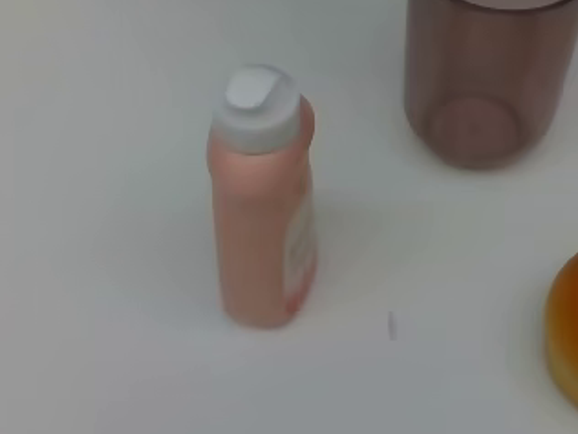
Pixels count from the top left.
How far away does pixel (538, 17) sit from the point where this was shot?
I'd say 37.7 centimetres.
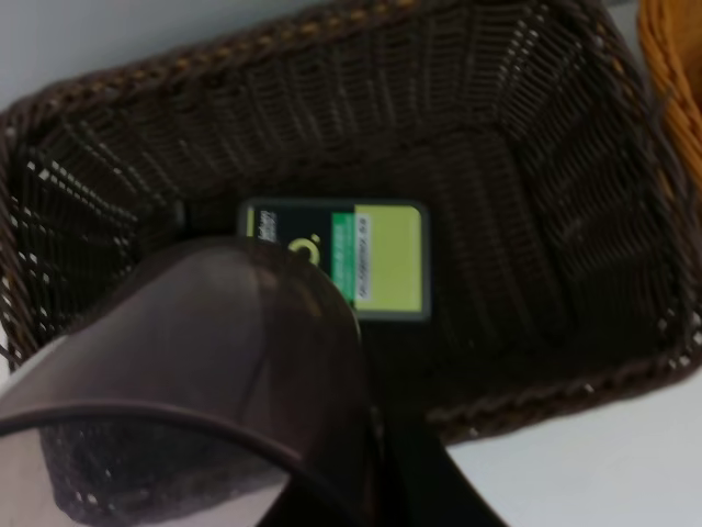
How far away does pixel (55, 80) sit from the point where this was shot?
I'd say 40.9 centimetres.
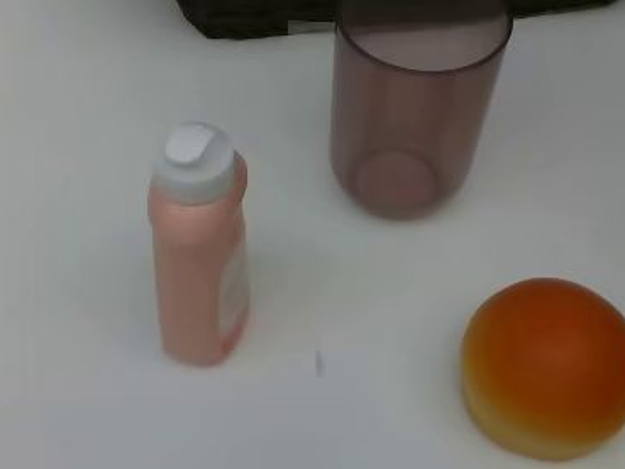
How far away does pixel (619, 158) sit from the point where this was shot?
I'd say 49.9 centimetres.
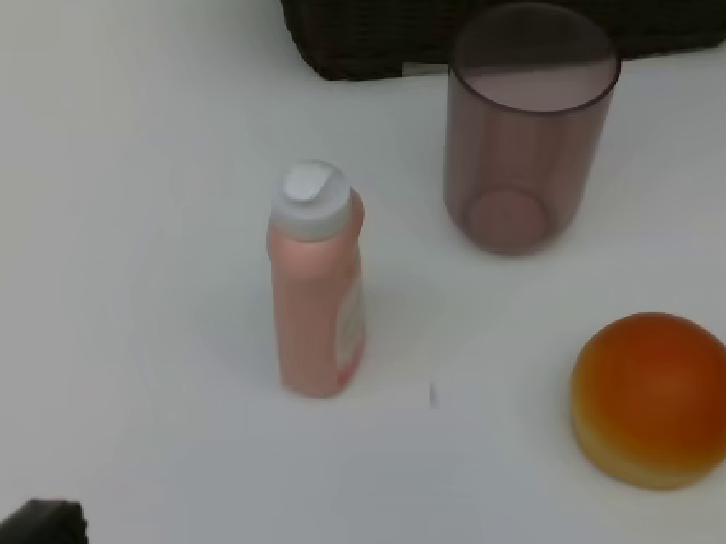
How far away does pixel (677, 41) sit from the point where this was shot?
I'd say 53.9 centimetres.
